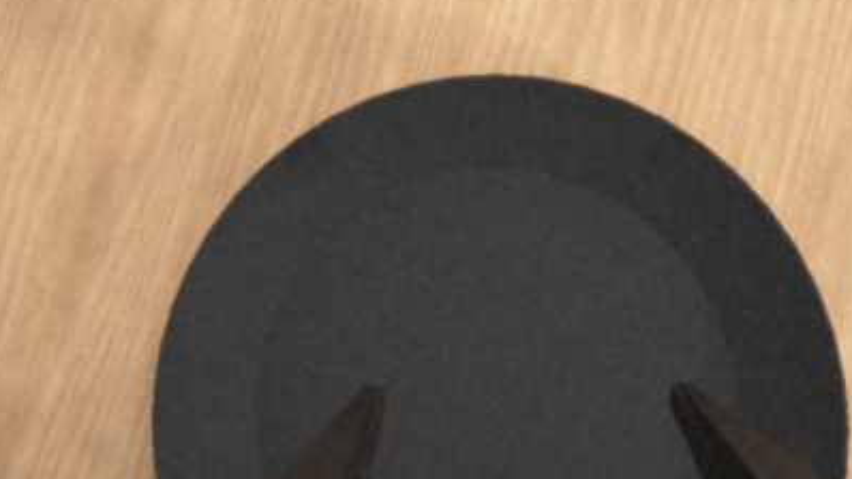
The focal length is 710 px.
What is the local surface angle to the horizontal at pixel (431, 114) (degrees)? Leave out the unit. 41
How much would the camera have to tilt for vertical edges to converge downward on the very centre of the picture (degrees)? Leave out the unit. 13
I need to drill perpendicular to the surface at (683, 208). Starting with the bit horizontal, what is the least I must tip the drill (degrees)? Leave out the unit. 52
